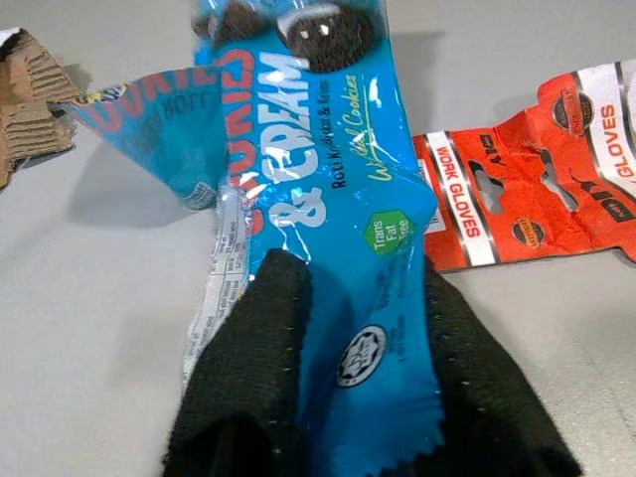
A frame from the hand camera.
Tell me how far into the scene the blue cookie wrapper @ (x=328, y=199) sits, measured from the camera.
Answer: 12cm.
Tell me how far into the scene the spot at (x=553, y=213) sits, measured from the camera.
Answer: 12cm.
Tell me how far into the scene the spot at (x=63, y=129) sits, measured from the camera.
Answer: 18cm.
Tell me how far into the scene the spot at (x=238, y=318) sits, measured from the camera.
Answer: 7cm.
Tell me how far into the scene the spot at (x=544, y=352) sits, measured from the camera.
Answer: 8cm.
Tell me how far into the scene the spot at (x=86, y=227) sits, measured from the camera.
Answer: 14cm.
